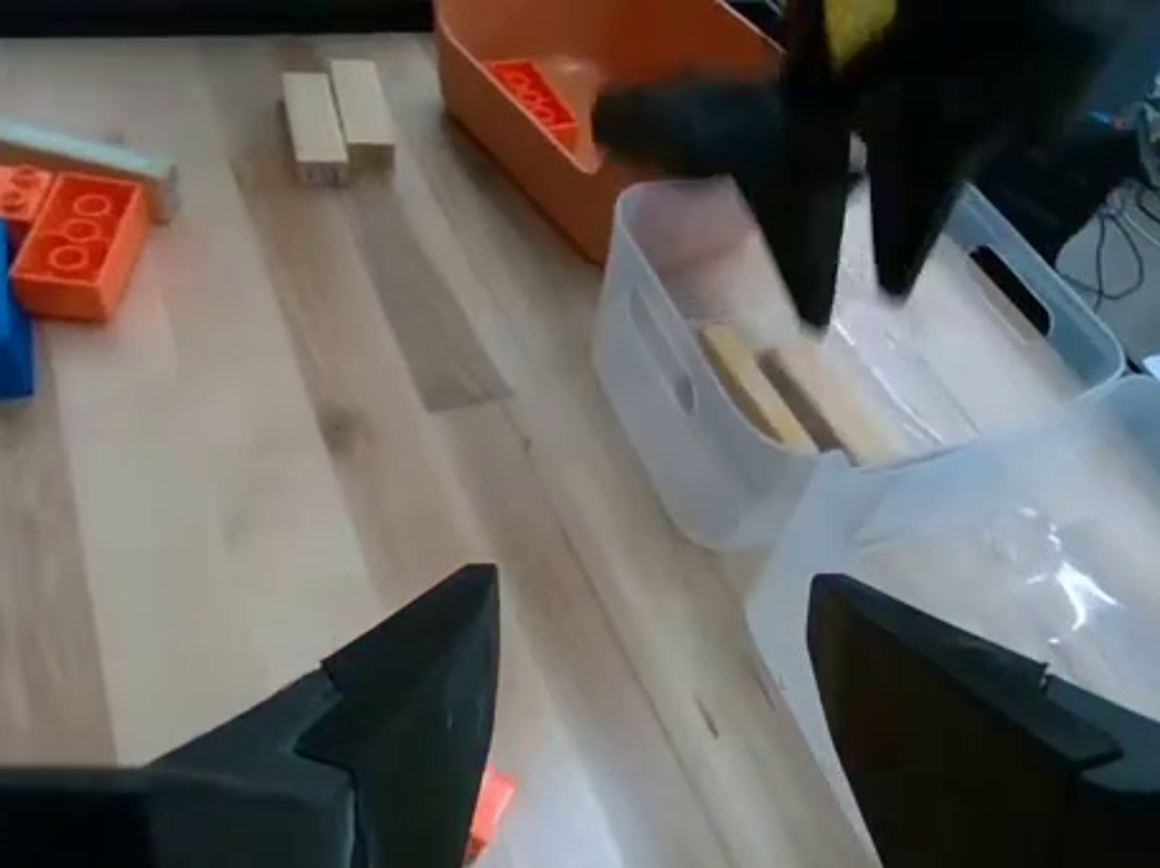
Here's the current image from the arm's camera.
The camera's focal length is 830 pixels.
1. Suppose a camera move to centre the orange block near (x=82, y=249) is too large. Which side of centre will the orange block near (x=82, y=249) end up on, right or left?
right
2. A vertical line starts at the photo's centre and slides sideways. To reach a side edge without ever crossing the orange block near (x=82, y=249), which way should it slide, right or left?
right
